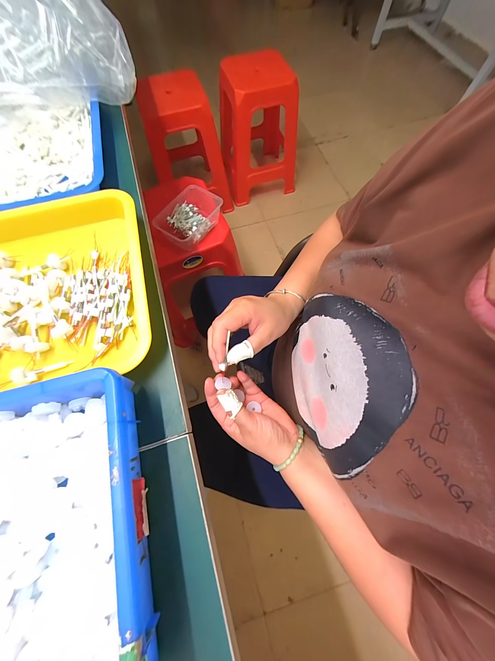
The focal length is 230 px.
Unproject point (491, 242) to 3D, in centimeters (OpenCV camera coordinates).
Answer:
(17.5, -6.3, 16.8)

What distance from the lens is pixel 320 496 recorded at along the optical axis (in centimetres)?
27.5

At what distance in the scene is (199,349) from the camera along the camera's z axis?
101.6 cm

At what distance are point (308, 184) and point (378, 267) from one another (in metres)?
1.350

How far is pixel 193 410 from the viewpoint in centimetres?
53.7

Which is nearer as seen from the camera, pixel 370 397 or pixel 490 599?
pixel 490 599

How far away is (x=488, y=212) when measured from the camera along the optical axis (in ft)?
0.540

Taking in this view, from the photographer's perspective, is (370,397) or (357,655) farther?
(357,655)

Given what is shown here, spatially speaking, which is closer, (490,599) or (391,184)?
(490,599)

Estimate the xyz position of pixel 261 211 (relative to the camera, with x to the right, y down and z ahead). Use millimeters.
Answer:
(72, -629, 1241)

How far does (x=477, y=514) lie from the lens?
0.143 m

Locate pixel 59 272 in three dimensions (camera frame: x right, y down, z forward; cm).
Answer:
(-23.7, -7.4, 29.5)

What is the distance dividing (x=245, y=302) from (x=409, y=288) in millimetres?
165

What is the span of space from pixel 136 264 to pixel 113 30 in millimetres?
444

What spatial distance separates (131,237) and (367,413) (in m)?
0.342

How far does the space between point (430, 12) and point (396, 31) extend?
20.9 cm

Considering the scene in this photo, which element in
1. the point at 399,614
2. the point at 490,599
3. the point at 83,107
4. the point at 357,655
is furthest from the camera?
the point at 357,655

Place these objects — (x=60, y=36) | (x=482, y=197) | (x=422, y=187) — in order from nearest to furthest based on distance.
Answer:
(x=482, y=197) → (x=422, y=187) → (x=60, y=36)

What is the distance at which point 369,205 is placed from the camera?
0.777ft

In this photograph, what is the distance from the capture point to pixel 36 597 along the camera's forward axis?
0.187 m

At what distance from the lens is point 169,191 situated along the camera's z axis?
739 mm

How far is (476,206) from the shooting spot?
0.176m

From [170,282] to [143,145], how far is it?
0.691 meters
